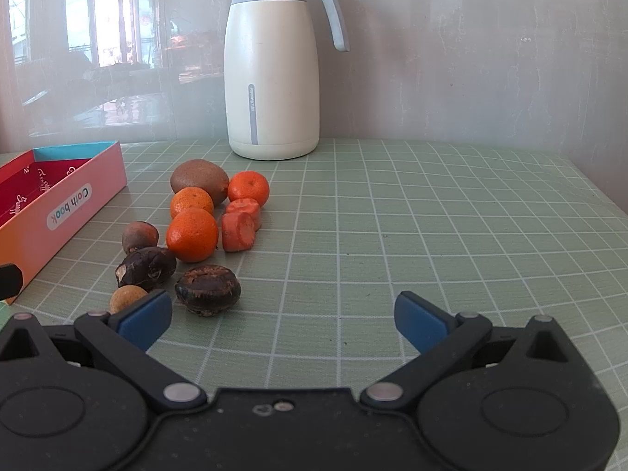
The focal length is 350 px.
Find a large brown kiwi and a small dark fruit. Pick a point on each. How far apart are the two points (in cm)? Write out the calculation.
Large brown kiwi: at (196, 172), depth ≈ 31.6 cm
Small dark fruit: at (208, 289), depth ≈ 19.3 cm
Gap across the image ≈ 9.1 cm
Depth gap = 31.6 - 19.3 = 12.3 cm
Distance = √(gap across the image² + depth gap²) = √(9.1² + 12.3²) = 15.3 cm
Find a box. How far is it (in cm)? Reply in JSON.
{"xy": [27, 208], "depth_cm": 22.5}
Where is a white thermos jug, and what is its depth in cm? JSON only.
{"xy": [273, 91], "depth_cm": 40.1}
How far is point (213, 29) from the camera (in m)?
0.495
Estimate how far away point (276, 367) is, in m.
0.172
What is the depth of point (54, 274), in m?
0.242
